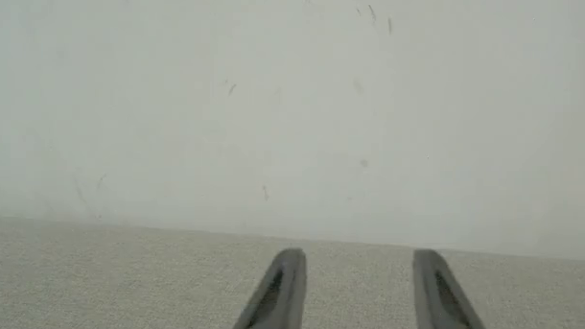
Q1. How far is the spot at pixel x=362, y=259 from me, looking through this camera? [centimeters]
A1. About 40.2 centimeters from the camera.

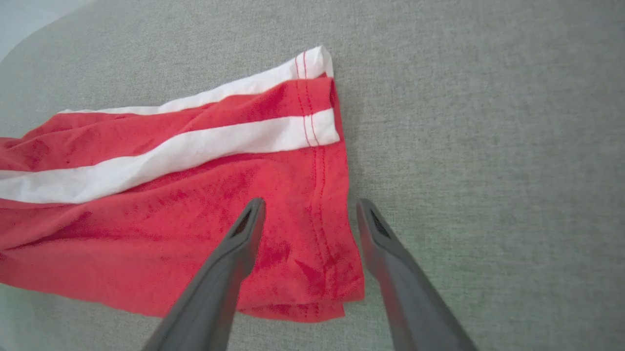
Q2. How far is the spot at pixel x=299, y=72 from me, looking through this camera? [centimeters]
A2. About 14.3 centimeters from the camera.

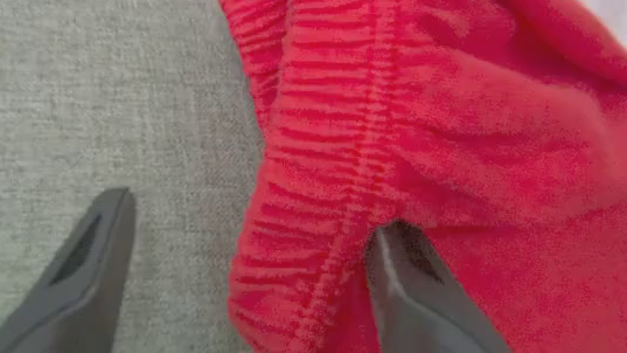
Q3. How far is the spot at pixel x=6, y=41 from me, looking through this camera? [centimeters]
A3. About 12.6 centimeters from the camera.

